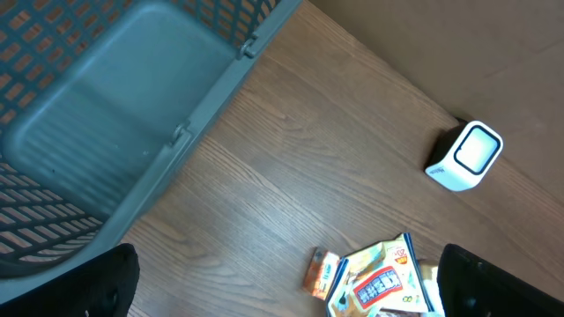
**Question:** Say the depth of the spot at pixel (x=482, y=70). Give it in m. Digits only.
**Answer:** 0.537

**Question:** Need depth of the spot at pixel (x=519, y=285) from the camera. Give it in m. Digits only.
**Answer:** 0.062

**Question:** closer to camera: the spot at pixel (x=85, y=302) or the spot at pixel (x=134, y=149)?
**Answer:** spot at pixel (x=85, y=302)

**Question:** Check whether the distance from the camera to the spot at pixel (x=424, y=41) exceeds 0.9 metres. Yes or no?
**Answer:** no

